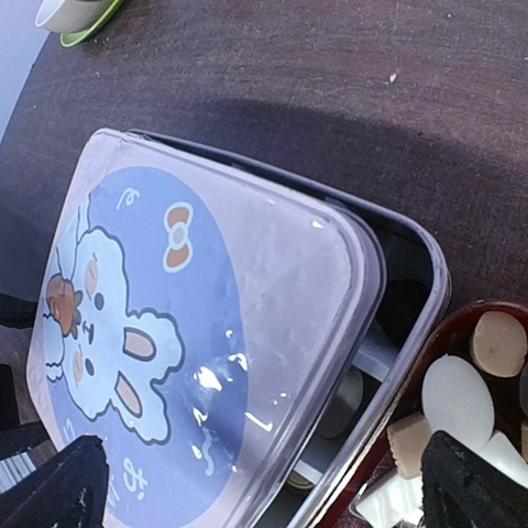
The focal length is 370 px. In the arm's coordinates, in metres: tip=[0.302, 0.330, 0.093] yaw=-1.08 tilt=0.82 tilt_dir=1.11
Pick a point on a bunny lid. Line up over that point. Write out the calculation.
Bunny lid: at (211, 294)
Where the gripper would land: (270, 458)
Error right in the picture ≈ -0.017 m
Error up in the picture ≈ 0.048 m
Picture right, in the arm's axes = (cos(yaw), sin(yaw)) = (cos(-1.08), sin(-1.08)) = (0.471, -0.882)
Picture up, in the arm's axes = (-sin(yaw), cos(yaw)) = (0.882, 0.471)
Move = error right · picture right + error up · picture up = -0.017 · (0.471, -0.882) + 0.048 · (0.882, 0.471) = (0.034, 0.038) m
Goal = tip + move = (0.302, 0.330) + (0.034, 0.038) = (0.336, 0.368) m
Length of the move = √(0.034² + 0.038²) = 0.051 m
Lined up already (within 0.02 m)? 0.051 ≥ 0.02, so no
